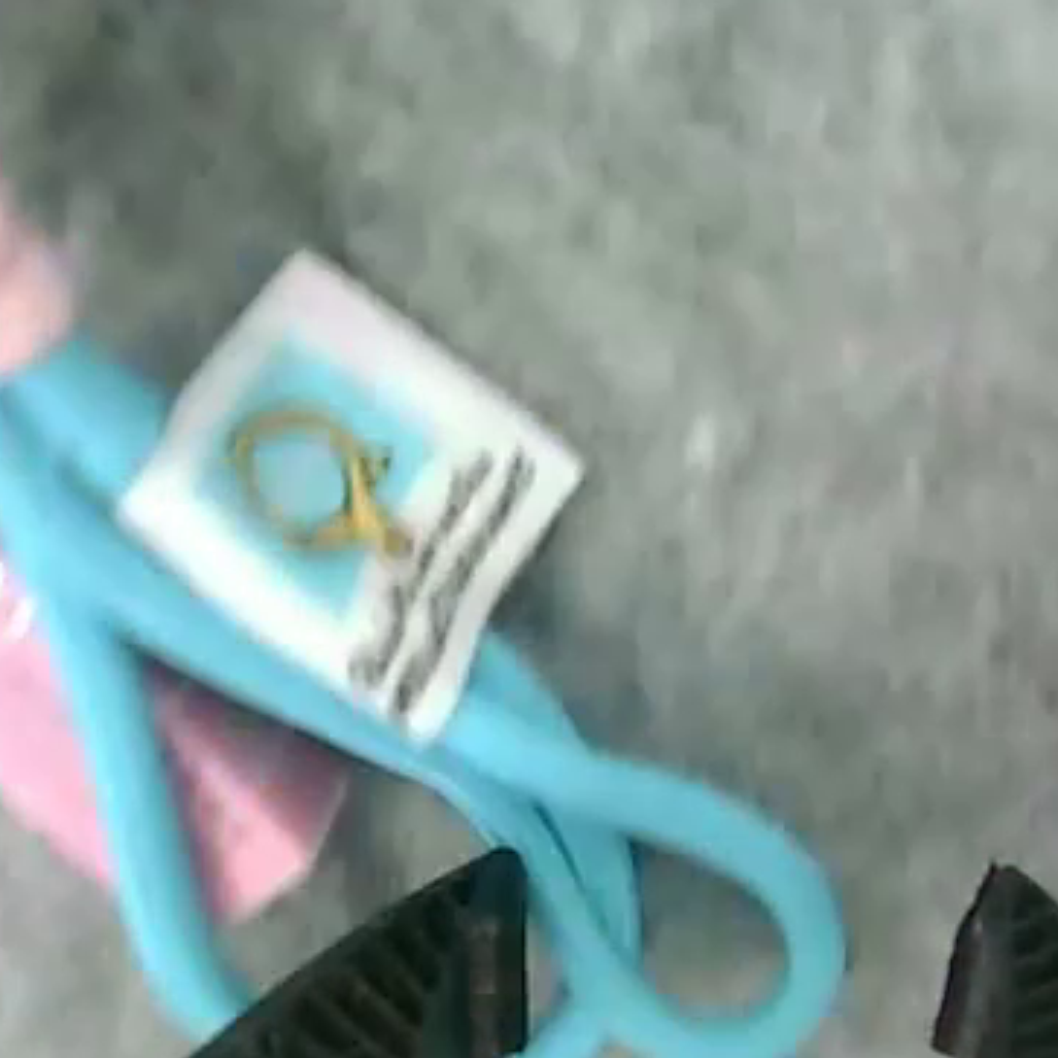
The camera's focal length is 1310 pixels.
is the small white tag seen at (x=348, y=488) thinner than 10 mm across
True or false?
false

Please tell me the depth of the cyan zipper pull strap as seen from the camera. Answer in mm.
about 101 mm

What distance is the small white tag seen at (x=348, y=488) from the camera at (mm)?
about 109 mm

